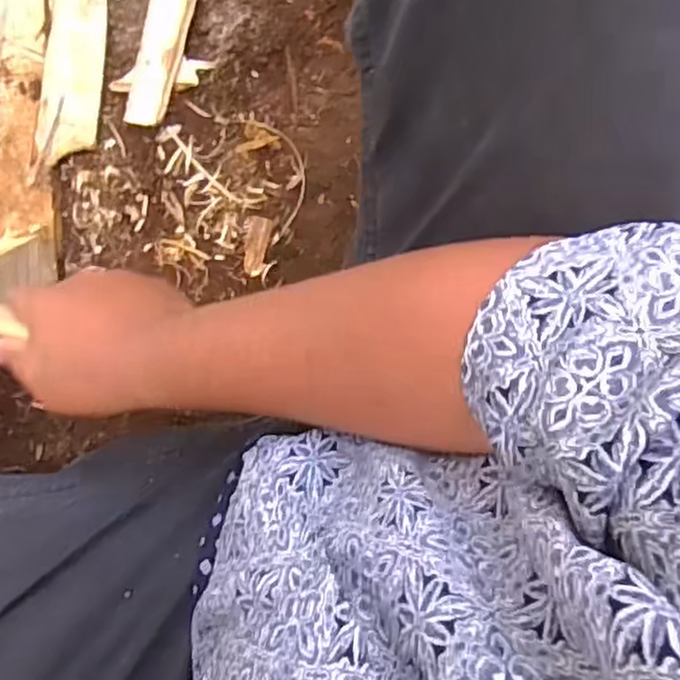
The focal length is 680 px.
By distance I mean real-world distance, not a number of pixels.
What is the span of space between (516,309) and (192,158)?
0.457 metres

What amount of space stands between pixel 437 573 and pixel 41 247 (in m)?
0.495

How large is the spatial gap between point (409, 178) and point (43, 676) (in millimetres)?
321

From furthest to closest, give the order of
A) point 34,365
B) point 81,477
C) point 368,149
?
point 81,477, point 34,365, point 368,149

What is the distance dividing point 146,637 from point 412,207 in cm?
27.1

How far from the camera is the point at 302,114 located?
59.2 centimetres

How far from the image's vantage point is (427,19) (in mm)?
263

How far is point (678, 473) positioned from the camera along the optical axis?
16.9cm

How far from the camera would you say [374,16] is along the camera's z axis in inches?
11.44

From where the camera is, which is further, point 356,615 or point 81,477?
point 81,477

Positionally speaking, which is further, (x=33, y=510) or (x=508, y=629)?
(x=33, y=510)

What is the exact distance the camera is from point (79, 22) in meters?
0.593

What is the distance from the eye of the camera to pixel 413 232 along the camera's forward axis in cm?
33.9

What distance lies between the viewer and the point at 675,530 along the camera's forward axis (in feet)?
0.540

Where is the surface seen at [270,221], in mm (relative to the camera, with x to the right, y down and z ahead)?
(-62, -108, 601)

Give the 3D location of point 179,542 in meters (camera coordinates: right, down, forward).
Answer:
(-0.091, 0.112, 0.404)

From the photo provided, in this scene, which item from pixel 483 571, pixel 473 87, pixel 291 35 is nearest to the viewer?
pixel 483 571

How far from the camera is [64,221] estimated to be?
0.633 metres

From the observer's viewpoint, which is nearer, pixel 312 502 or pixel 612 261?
pixel 612 261

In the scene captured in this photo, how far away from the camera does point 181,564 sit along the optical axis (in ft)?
1.317

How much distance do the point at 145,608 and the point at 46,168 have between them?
0.410 m

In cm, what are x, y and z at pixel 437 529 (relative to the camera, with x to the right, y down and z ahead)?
(3.3, 6.3, 24.1)

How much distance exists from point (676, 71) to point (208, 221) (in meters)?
0.450
